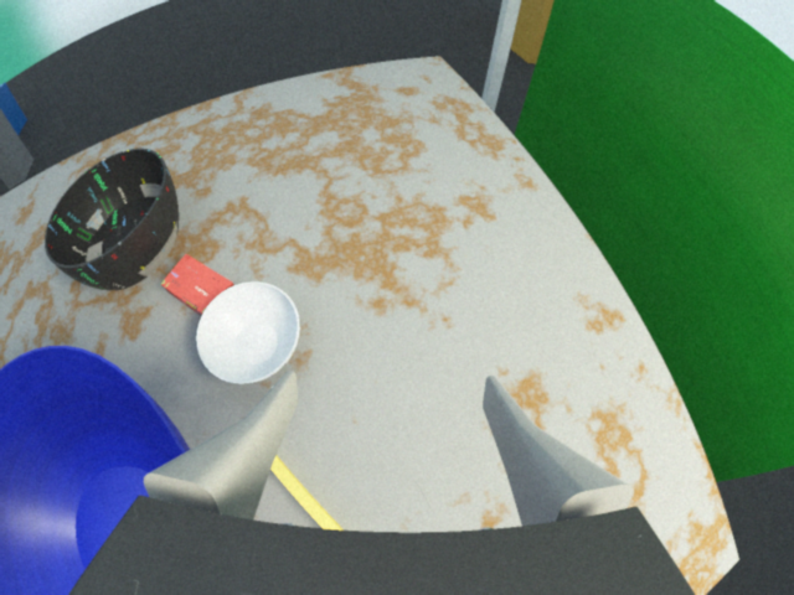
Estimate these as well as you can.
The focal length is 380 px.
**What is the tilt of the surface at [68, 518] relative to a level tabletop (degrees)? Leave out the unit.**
43

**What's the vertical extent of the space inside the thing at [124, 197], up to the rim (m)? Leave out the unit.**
0.060

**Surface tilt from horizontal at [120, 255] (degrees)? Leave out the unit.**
87

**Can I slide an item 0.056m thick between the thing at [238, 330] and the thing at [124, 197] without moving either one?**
Yes

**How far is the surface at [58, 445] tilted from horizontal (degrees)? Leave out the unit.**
50

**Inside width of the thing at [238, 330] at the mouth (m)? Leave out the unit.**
0.079

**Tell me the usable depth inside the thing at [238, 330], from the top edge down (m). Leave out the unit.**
0.025

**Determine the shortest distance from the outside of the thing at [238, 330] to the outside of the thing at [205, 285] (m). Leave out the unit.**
0.009

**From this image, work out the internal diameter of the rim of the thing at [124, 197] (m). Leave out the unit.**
0.142

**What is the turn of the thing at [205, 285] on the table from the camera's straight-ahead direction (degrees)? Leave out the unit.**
66

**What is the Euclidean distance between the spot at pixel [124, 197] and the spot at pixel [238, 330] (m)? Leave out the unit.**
0.237

